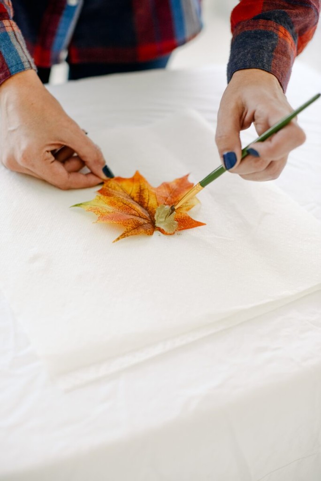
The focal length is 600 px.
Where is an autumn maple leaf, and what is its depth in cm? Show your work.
Position in the image: (141, 205)
Opposite edges: (73, 205), (195, 204)
Apparent size = √((195 − 73)² + (205 − 204)²) = 122 px
Real size ≈ 13.6 cm
Distance = focal length × real size / apparent size = 600 × 13.6 / 122 = 66.9 cm
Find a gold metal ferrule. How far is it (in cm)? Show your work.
Position in the image: (189, 195)
Opposite edges: (175, 207), (201, 185)
Apparent size = √((201 − 175)² + (207 − 185)²) = 34 px
Real size ≈ 3.8 cm
Distance = focal length × real size / apparent size = 600 × 3.8 / 34 = 67.1 cm
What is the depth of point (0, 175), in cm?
68.9
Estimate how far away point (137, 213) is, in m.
0.655
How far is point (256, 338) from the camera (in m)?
0.561
